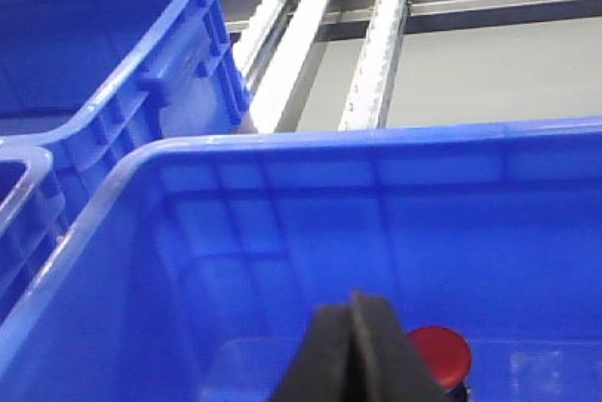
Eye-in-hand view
Tell me how far into the scene the red button at [442, 347] sits, measured from the camera. Use cm.
37.9
The red button at [442, 347] is on the left or the right of the end effector?
right
